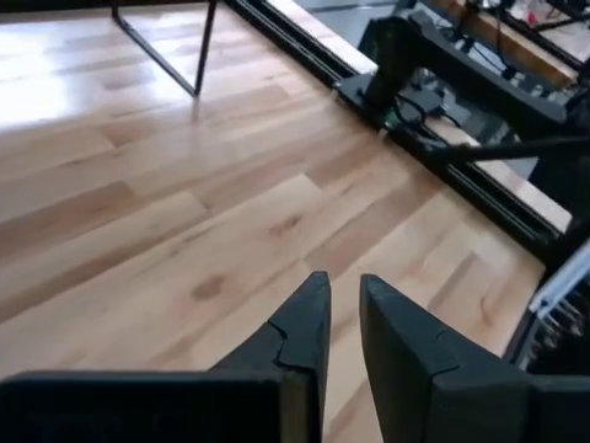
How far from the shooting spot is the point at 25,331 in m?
0.297

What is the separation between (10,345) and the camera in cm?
28.9

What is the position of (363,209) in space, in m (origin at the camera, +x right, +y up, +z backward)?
(0.087, 0.015, -0.503)

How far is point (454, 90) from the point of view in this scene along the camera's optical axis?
1.846 ft

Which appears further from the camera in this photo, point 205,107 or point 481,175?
point 481,175

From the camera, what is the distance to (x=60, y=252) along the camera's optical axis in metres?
0.345

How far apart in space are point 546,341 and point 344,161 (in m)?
0.426

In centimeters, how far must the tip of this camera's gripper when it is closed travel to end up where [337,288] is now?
30.8

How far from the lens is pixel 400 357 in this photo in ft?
0.230

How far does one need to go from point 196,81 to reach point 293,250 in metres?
0.270

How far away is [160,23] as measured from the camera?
2.069 feet

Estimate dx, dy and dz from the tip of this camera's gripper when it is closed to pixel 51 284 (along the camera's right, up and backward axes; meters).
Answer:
(-0.210, -0.031, -0.216)

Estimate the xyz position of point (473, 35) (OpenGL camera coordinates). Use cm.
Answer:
(63.6, 66.2, -138.1)

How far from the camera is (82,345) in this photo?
0.304 metres

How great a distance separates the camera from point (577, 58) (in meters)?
1.312

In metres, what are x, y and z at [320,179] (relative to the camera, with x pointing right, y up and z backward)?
(0.033, 0.055, -0.514)

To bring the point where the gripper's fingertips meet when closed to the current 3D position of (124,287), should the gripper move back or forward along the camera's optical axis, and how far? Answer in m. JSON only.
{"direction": "forward", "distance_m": 0.234}

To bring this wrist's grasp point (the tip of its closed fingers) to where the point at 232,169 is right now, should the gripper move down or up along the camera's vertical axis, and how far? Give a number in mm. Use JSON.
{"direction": "up", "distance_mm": 82}

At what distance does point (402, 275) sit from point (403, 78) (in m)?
0.318

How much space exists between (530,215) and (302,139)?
1.181 feet

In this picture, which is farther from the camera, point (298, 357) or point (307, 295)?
point (307, 295)

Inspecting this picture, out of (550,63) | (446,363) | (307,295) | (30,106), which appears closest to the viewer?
(446,363)

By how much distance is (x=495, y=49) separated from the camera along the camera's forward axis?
135.3 centimetres

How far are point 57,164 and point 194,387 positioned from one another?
1.428 feet

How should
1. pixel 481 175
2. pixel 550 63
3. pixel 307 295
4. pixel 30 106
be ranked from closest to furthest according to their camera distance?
pixel 307 295 → pixel 30 106 → pixel 481 175 → pixel 550 63

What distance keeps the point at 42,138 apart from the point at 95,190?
0.086 m
